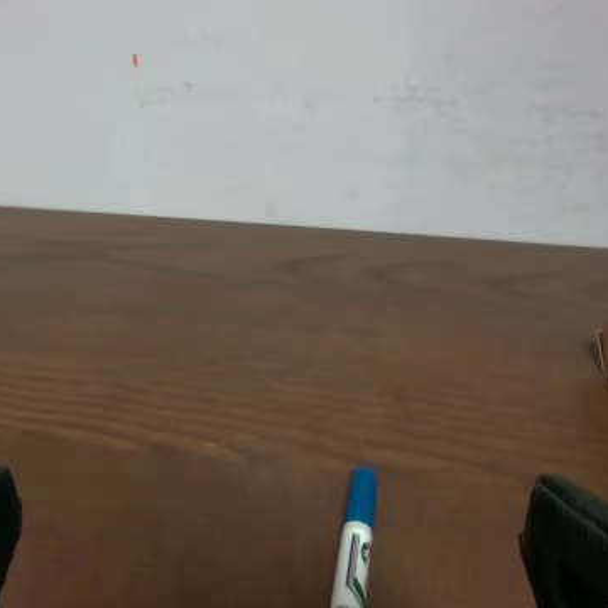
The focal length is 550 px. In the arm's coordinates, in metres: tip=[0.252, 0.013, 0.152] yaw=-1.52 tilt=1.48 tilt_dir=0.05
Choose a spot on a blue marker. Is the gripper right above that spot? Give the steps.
Blue marker: at (357, 532)
Where the gripper would land: below the picture
Error right in the picture ≈ 0.049 m
Error up in the picture ≈ 0.109 m
Picture right, in the arm's axes = (cos(yaw), sin(yaw)) = (cos(-1.52), sin(-1.52)) = (0.051, -0.999)
Picture up, in the arm's axes = (-sin(yaw), cos(yaw)) = (0.999, 0.051)
Move = error right · picture right + error up · picture up = 0.049 · (0.051, -0.999) + 0.109 · (0.999, 0.051) = (0.111, -0.043) m
Goal = tip + move = (0.252, 0.013) + (0.111, -0.043) = (0.363, -0.030) m
Distance to move = √(0.111² + (-0.043)²) = 0.119 m
Lined up (within 0.02 m)? 0.119 ≥ 0.02, so no
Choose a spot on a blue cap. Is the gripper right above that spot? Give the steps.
Blue cap: at (363, 478)
Where the gripper would land: below the picture
Error right in the picture ≈ 0.059 m
Error up in the picture ≈ 0.148 m
Picture right, in the arm's axes = (cos(yaw), sin(yaw)) = (cos(-1.52), sin(-1.52)) = (0.051, -0.999)
Picture up, in the arm's axes = (-sin(yaw), cos(yaw)) = (0.999, 0.051)
Move = error right · picture right + error up · picture up = 0.059 · (0.051, -0.999) + 0.148 · (0.999, 0.051) = (0.151, -0.051) m
Goal = tip + move = (0.252, 0.013) + (0.151, -0.051) = (0.403, -0.038) m
Distance to move = √(0.151² + (-0.051)²) = 0.159 m
Lined up (within 0.02 m)? 0.159 ≥ 0.02, so no
